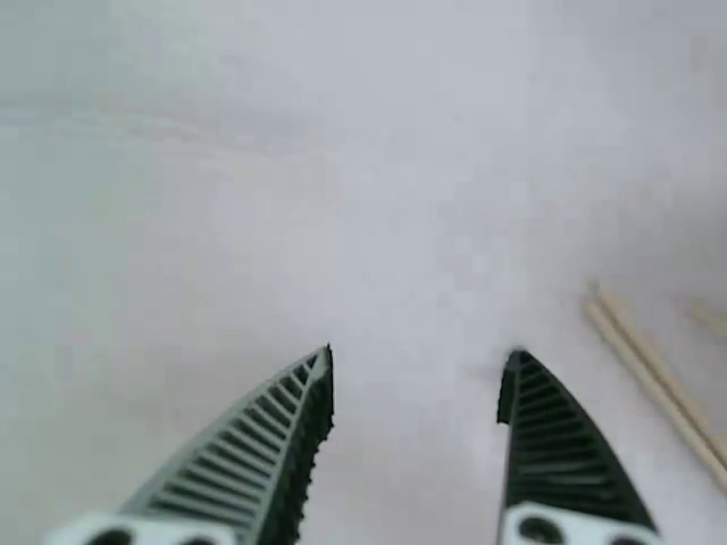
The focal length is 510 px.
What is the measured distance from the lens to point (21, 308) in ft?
0.82

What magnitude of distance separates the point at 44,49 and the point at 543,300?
24.0 cm

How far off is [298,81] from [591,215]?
13.3cm

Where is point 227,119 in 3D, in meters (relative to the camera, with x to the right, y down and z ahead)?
(-0.058, -0.065, 0.219)

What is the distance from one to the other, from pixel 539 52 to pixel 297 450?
0.18 m

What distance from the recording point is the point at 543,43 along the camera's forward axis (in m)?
0.20

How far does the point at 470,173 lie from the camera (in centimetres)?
21.4

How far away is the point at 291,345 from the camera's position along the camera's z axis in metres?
0.24

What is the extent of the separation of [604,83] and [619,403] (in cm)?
13.7

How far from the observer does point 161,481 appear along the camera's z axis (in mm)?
85

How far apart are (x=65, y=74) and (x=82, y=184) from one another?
4.7 cm

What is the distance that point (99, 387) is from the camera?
257 millimetres

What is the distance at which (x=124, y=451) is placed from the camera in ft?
0.87

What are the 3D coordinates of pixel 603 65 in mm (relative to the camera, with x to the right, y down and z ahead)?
(93, -80, 199)

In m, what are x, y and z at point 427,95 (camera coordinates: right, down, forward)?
(0.026, -0.072, 0.208)

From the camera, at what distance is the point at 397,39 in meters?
0.20

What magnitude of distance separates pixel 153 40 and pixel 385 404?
0.19 m

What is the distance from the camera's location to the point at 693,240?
0.21 metres
